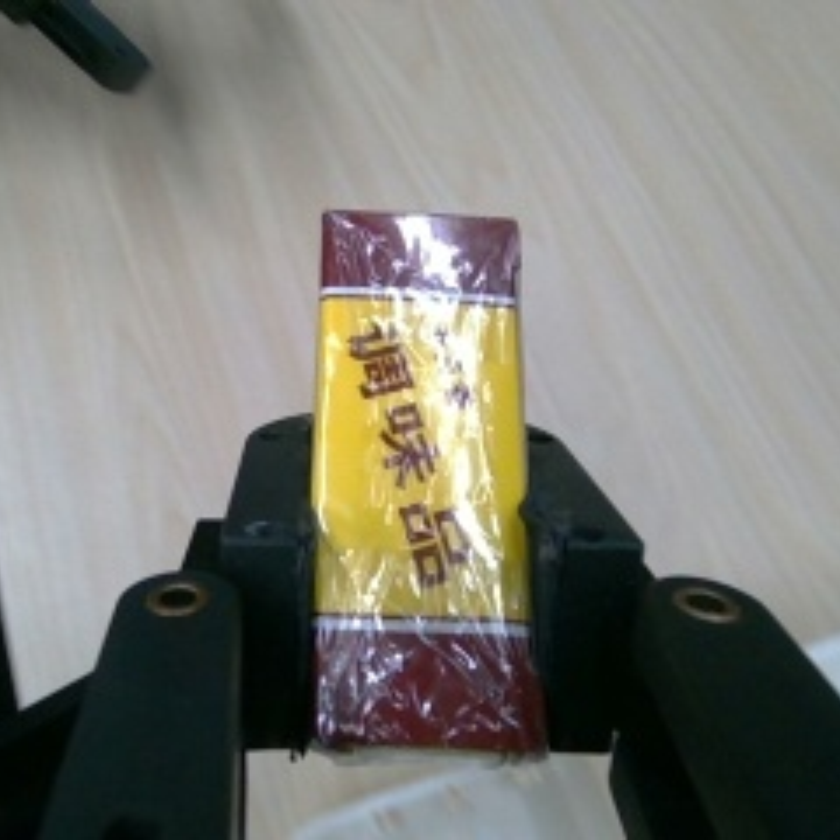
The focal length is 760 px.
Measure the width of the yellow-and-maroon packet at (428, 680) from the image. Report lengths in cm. My estimate is 2.4 cm.
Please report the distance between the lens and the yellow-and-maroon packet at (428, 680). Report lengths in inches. I'd estimate 3.0 in.
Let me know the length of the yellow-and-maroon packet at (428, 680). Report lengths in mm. 61 mm or so.
